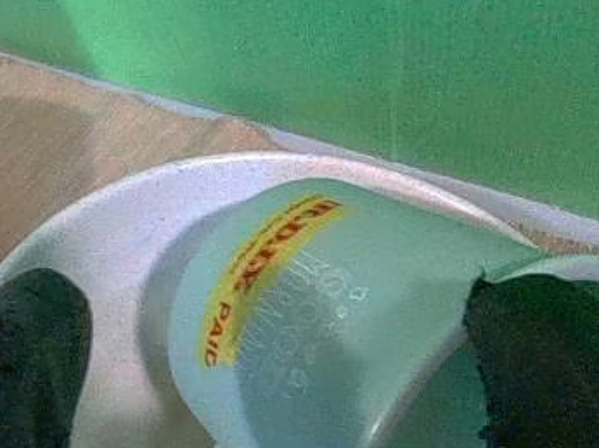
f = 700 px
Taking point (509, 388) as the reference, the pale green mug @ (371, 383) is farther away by 1.0 inches.
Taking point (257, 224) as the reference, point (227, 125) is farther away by 5.3 inches.
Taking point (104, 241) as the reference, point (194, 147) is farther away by 4.1 inches.
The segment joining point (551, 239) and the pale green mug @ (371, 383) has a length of 5.8 inches.
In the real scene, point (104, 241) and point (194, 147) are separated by 4.3 inches, point to point.
